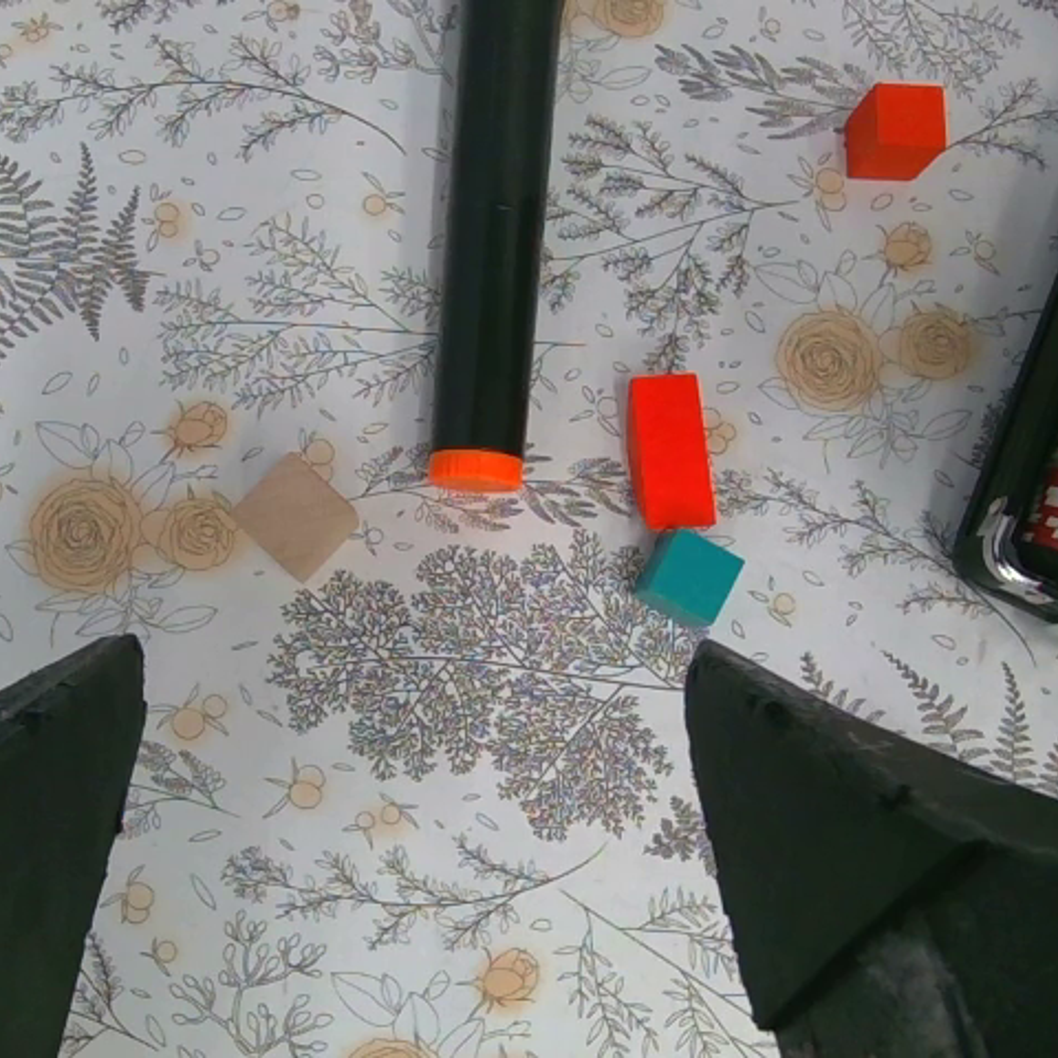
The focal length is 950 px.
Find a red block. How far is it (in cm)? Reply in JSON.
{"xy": [666, 428], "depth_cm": 33.1}
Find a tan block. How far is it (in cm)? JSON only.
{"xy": [296, 516], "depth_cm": 31.8}
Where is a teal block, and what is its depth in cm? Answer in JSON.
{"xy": [686, 583], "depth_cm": 31.4}
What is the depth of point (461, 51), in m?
0.340
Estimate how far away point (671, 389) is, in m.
0.333
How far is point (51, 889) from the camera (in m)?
0.113
